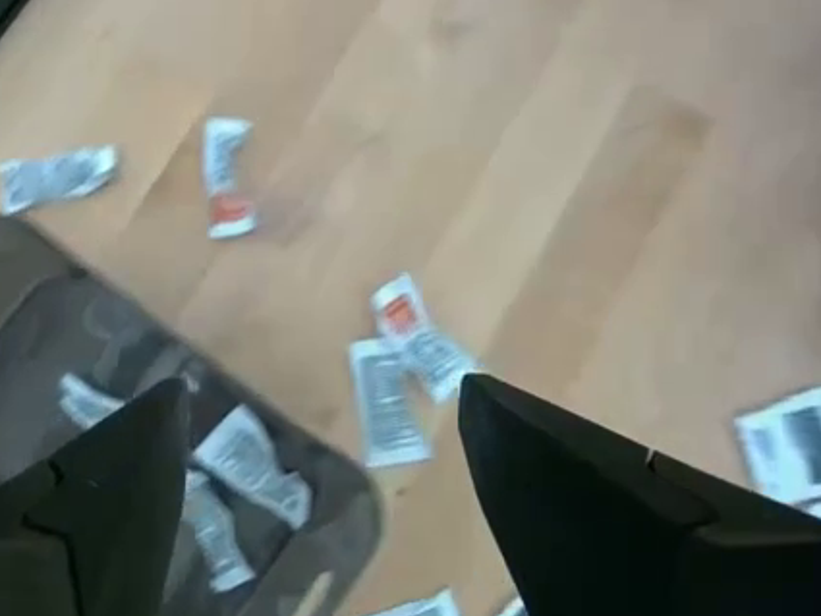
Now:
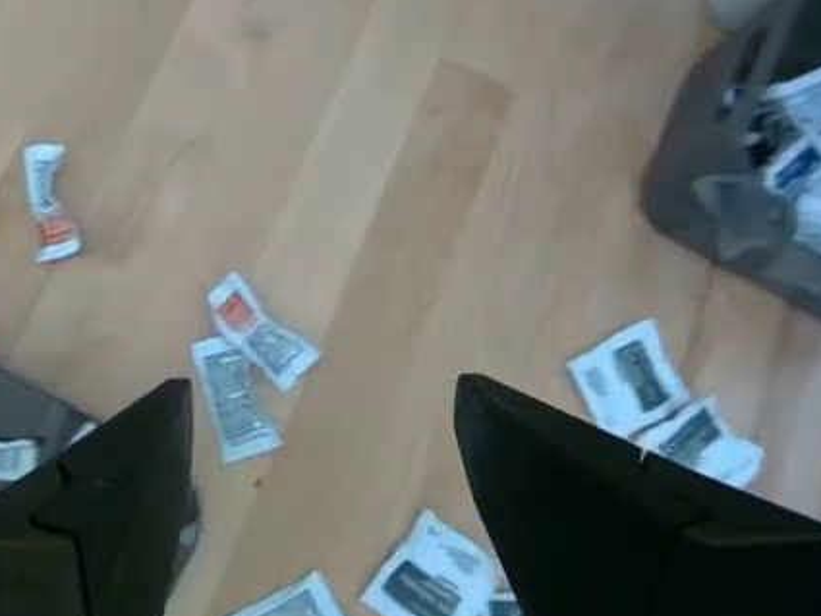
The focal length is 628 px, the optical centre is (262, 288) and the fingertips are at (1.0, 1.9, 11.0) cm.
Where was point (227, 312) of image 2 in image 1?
[391, 315]
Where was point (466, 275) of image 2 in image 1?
[639, 311]
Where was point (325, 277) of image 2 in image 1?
[493, 292]
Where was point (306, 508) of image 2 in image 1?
[444, 526]
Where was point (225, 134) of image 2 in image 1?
[406, 132]
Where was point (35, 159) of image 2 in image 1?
[216, 133]
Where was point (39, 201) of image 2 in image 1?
[214, 176]
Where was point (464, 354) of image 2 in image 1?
[626, 394]
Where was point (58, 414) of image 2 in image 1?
[211, 392]
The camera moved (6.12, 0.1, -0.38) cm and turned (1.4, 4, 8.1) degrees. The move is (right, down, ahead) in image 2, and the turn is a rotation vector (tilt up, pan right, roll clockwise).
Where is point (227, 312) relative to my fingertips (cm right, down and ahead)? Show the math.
Same point in image 1: (391, 315)
Lens distortion: small
With the camera's turn undone = (391, 315) rotated by (-1.4, -4, -8.1) degrees = (350, 315)
Disparity in x = 350 − 227 = 123 px
Pixels from centre = 350 − 262 = 88 px
Depth = (focal length × move right − pixels from centre × move ahead) / disparity = (628 × 6.12 − 88 × (-0.38)) / 123 = (3843.36 − (-33.44)) / 123 = 3876.8 / 123 = 31.5 cm
Right of the camera = (x − centre x) × depth / focal length = (227 − 262) × 31.5 / 628 = -1.8 cm
Down from the camera = (y − centre y) × depth / focal length = (312 − 288) × 31.5 / 628 = 1.2 cm
From the fingertips = (right, down, depth) − fingertips = (-1.8, 1.2, 31.5) − (1.0, 1.9, 11.0) = (-2.8, -0.7, 20.5) cm
Would closing now pinch that exact spot? no
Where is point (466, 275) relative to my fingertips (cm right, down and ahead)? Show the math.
Same point in image 1: (639, 311)
Lens distortion: small
With the camera's turn undone = (639, 311) rotated by (-1.4, -4, -8.1) degrees = (582, 277)
Disparity in x = 582 − 466 = 116 px
Pixels from centre = 582 − 262 = 320 px
Depth = (focal length × move right − pixels from centre × move ahead) / disparity = (628 × 6.12 − 320 × (-0.38)) / 116 = (3843.36 − (-121.6)) / 116 = 3964.96 / 116 = 34.2 cm
Right of the camera = (x − centre x) × depth / focal length = (466 − 262) × 34.2 / 628 = 11.1 cm
Down from the camera = (y − centre y) × depth / focal length = (275 − 288) × 34.2 / 628 = -0.7 cm
From the fingertips = (right, down, depth) − fingertips = (11.1, -0.7, 34.2) − (1.0, 1.9, 11.0) = (10.1, -2.6, 23.2) cm
Would closing now pinch that exact spot? no
